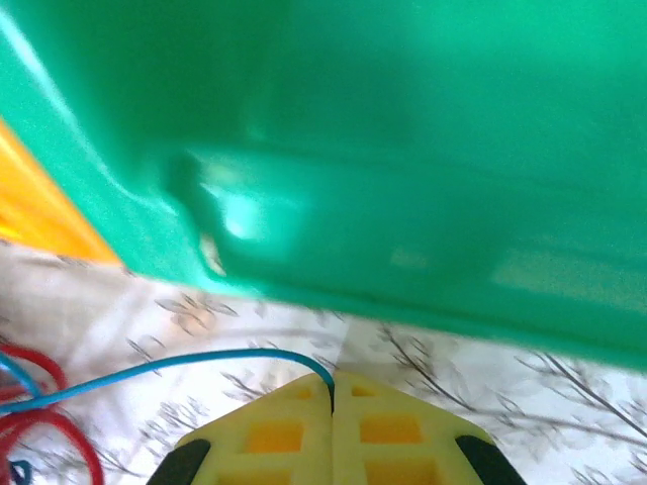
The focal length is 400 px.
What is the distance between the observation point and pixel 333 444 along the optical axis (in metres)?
0.062

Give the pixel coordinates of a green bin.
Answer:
(404, 152)

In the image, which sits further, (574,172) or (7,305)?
(7,305)

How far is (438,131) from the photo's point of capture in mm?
82

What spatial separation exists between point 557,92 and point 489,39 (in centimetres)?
1.7

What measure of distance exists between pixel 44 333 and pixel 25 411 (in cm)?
2.3

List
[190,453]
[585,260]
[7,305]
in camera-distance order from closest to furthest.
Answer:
[190,453] → [585,260] → [7,305]

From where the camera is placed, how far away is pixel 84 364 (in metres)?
0.103

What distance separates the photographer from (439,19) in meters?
0.078

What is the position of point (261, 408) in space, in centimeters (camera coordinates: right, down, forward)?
(-1.2, 3.1, 7.4)

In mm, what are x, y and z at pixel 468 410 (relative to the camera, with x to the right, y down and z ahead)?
(33, 39, 91)

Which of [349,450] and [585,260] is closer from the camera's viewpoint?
[349,450]

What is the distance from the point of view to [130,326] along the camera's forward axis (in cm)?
10.0

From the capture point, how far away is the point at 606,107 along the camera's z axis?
0.078 m

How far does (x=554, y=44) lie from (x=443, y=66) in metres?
0.022

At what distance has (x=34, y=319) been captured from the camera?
104 millimetres

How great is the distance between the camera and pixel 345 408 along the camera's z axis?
0.073m

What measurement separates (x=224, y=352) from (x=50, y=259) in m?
0.052
